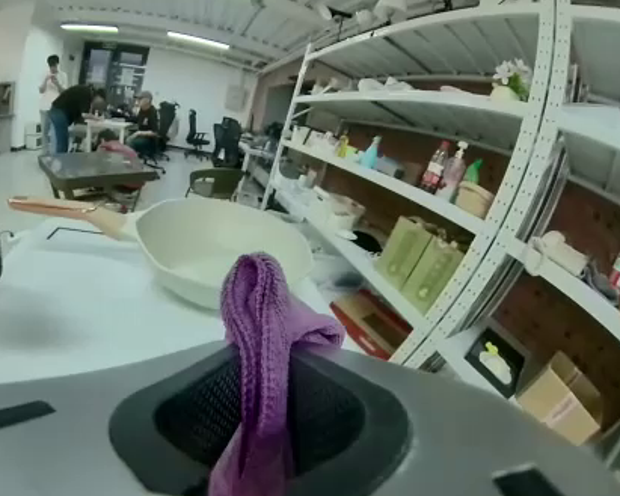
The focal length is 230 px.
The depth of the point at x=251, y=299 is 9.9 cm.
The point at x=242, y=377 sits 8.8 cm from the camera.
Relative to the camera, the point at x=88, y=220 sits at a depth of 23.3 cm.
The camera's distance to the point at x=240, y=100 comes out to 502.1 cm.
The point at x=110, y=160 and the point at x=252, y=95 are 524.7 cm apart.
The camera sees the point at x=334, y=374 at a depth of 7.6 cm.
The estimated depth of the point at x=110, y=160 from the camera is 113.2 cm.
